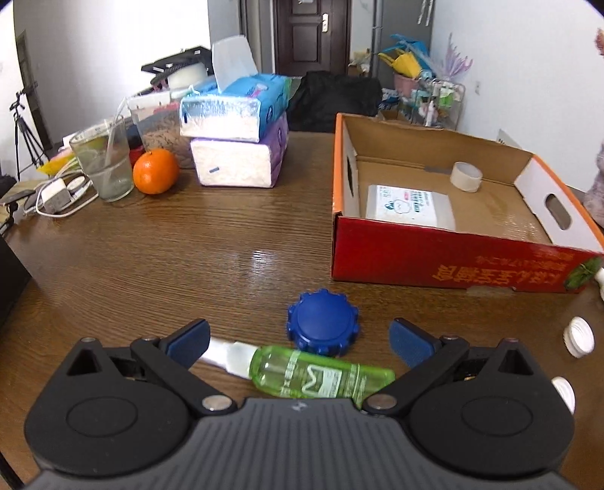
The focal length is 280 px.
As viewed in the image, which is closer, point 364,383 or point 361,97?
point 364,383

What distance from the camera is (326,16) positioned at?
10.144 ft

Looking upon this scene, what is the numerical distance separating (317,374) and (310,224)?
0.172 m

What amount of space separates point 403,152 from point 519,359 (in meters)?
0.354

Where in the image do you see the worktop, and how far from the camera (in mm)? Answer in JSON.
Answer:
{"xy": [170, 256], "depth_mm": 262}

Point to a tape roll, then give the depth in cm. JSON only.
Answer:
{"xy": [466, 175], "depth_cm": 32.8}

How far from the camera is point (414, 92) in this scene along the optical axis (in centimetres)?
181.8

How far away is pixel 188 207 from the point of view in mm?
318

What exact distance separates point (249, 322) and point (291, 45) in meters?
4.612

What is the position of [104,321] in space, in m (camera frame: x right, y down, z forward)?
(-0.180, 0.064, 0.207)

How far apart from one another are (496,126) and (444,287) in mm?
1436

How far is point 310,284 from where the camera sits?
0.783 feet

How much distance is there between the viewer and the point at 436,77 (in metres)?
1.656

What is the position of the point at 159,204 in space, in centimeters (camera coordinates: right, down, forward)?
(-18.0, -6.0, 32.4)

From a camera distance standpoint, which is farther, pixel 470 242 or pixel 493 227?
pixel 493 227

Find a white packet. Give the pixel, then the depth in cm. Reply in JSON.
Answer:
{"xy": [410, 207], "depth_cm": 24.0}

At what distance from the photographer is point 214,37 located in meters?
1.913

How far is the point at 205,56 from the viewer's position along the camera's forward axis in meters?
0.292

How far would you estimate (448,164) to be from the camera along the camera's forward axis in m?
0.366

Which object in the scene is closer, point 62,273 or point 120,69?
point 62,273
